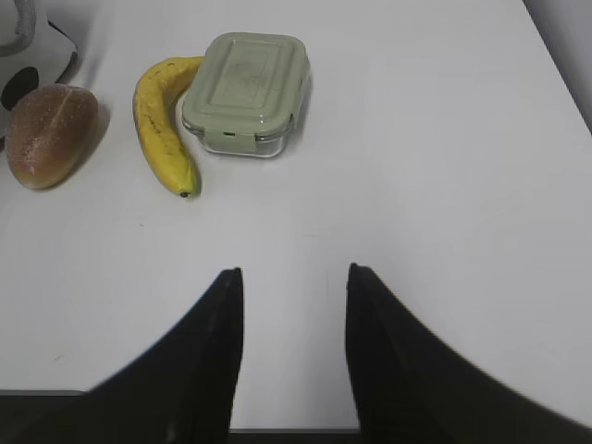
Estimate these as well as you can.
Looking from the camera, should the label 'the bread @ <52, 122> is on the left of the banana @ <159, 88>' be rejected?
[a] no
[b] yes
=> [a]
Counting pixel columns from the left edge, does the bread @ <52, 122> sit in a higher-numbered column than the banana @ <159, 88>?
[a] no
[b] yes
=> [a]
